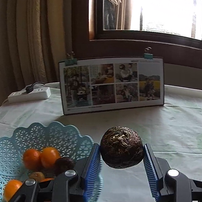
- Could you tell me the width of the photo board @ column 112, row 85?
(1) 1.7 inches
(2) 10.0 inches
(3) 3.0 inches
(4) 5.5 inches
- 4
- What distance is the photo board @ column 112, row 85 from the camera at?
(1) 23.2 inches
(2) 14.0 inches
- 2
